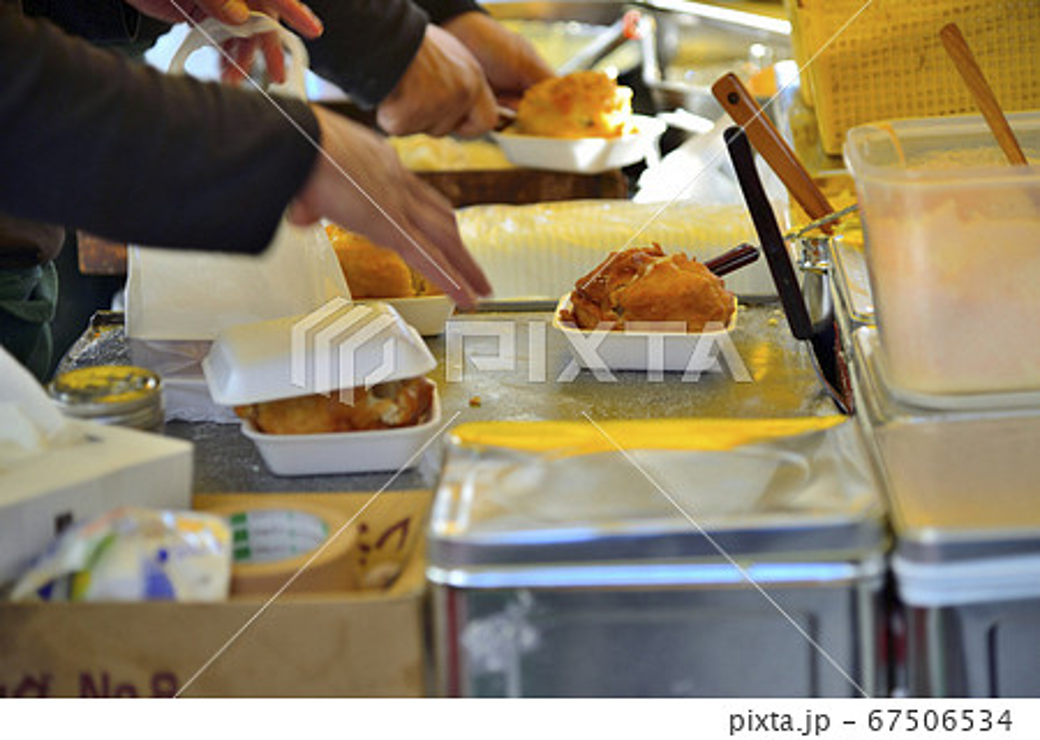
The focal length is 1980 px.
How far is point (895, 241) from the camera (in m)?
1.124
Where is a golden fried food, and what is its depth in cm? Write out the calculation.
Position in the image: (345, 410)
Edges: (241, 417), (431, 401)
Size in the image = √((431 − 241)² + (417 − 401)²) = 191 px
True size ≈ 11.4 cm
Depth = focal length × true size ÷ size in the image = 1980 × 11.4 ÷ 191 = 118.2 cm
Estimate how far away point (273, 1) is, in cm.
149.2
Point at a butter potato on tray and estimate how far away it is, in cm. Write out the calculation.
Position in the image: (648, 313)
Edges: (553, 320), (736, 311)
Size in the image = √((736 − 553)² + (320 − 311)²) = 183 px
True size ≈ 12.5 cm
Depth = focal length × true size ÷ size in the image = 1980 × 12.5 ÷ 183 = 135.2 cm
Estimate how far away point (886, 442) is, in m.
1.097
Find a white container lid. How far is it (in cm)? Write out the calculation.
Position in the image: (315, 354)
Edges: (204, 371), (421, 338)
Size in the image = √((421 − 204)² + (371 − 338)²) = 219 px
True size ≈ 13.1 cm
Depth = focal length × true size ÷ size in the image = 1980 × 13.1 ÷ 219 = 118.4 cm
